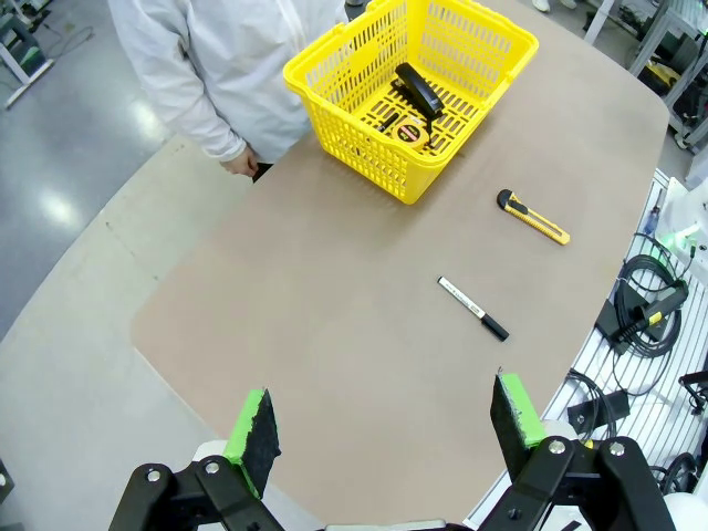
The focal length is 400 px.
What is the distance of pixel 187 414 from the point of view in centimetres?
134.6

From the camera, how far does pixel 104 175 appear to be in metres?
1.697

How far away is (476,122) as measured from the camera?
18.70 inches

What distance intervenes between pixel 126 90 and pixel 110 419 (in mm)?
1757

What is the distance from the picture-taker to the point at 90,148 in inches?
69.08

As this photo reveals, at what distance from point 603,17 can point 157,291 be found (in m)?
2.343

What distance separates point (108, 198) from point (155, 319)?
4.694 feet

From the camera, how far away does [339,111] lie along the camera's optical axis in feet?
1.557

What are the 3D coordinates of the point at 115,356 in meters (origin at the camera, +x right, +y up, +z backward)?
(-0.970, -0.350, -1.411)

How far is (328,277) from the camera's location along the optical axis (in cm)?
60.5

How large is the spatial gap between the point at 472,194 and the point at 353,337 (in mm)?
311

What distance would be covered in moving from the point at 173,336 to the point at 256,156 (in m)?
0.498

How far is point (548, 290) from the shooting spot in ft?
1.956

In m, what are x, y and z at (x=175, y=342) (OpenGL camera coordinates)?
(-0.276, -0.111, -0.574)

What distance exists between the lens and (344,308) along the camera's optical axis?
590mm

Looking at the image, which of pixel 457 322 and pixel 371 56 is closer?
pixel 457 322

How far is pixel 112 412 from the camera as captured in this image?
1.340m

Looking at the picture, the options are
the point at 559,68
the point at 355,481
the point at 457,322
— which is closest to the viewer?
the point at 355,481

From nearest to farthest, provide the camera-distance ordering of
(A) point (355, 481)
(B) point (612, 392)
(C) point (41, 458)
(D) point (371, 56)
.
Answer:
(A) point (355, 481), (D) point (371, 56), (B) point (612, 392), (C) point (41, 458)

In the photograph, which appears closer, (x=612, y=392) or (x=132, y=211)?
(x=612, y=392)

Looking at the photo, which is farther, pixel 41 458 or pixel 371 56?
pixel 41 458

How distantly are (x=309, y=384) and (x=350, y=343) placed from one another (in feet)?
0.275

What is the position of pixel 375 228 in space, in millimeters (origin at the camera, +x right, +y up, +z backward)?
(35, 67, -628)
